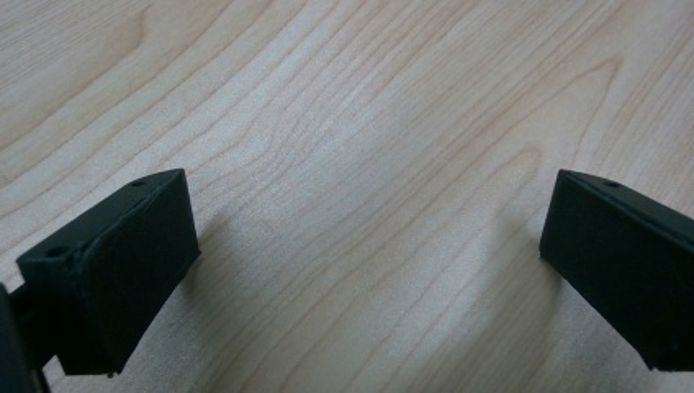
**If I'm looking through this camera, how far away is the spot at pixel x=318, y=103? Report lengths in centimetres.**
11.2 cm

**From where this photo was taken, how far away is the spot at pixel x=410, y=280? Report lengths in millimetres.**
93 mm

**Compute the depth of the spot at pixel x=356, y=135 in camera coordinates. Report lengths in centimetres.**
10.8 cm

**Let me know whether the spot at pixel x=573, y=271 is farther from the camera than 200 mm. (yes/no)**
No

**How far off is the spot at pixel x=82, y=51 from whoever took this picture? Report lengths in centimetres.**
11.8 cm

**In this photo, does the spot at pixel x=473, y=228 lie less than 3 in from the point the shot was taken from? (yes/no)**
No

